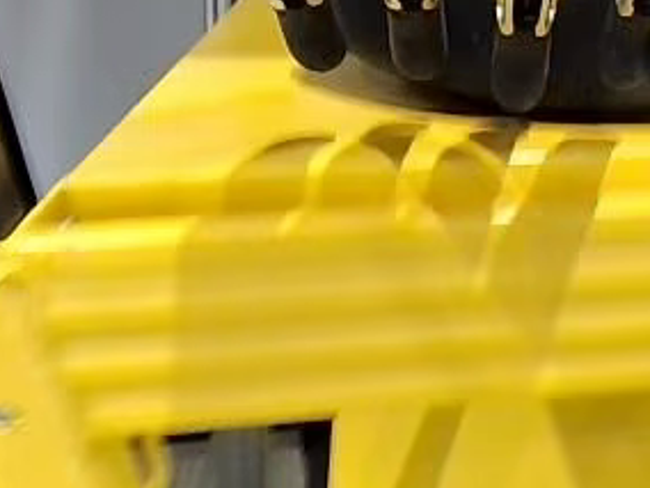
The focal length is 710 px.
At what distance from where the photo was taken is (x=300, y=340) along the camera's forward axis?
15.1cm

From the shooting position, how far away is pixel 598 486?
0.46 m

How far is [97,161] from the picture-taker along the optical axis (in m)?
0.17

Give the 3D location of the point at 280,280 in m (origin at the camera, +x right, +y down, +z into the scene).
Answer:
(-0.008, 0.007, 0.147)

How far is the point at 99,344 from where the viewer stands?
159mm

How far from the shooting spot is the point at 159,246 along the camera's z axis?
148 millimetres

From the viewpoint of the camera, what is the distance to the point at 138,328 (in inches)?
6.12

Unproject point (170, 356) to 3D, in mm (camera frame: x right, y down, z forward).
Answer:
(-31, 23, 157)

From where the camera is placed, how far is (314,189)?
6.04 inches

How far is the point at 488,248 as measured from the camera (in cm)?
14.0

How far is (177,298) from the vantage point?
151mm
